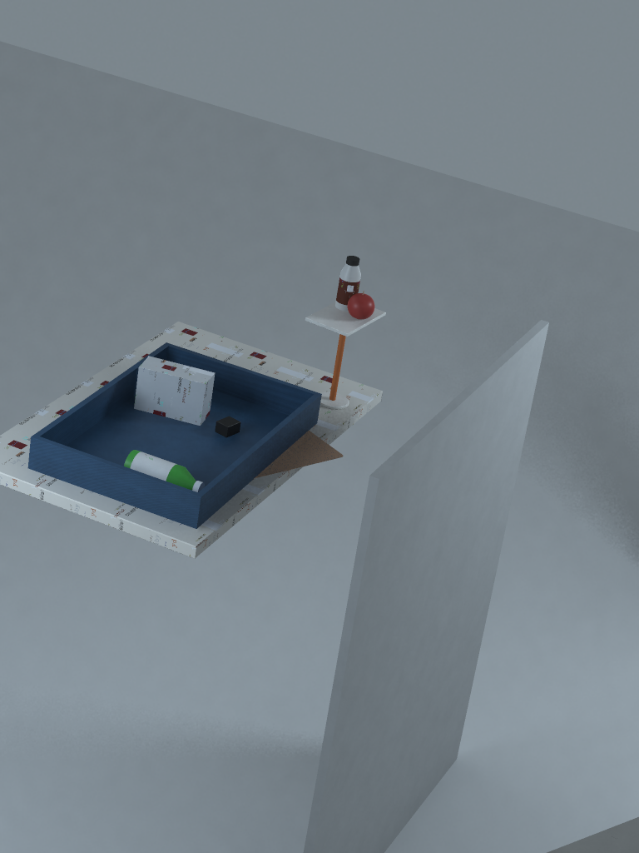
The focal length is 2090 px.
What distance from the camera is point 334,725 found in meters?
4.191

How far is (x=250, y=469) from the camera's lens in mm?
4442

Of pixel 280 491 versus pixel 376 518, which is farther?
pixel 280 491

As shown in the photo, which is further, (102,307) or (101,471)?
(102,307)

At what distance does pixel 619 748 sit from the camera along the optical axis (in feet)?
17.752

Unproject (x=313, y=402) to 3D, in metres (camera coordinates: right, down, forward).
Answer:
(-0.014, -0.053, 4.690)

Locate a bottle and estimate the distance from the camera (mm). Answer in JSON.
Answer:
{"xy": [348, 282], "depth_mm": 4754}

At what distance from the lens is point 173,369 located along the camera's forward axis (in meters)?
4.652

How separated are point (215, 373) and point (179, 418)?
19.3cm

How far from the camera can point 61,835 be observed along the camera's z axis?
188.05 inches

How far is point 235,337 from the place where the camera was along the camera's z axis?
7316mm

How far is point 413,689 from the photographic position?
4.662 metres

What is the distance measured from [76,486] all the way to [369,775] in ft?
2.981

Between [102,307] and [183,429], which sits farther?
[102,307]

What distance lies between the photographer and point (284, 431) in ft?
14.992

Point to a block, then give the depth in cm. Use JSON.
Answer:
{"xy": [227, 426], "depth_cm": 461.5}

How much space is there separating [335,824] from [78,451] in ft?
3.141

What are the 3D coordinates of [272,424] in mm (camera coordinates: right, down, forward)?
(-106, -5, 4717)

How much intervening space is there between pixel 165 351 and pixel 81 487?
58.7 centimetres
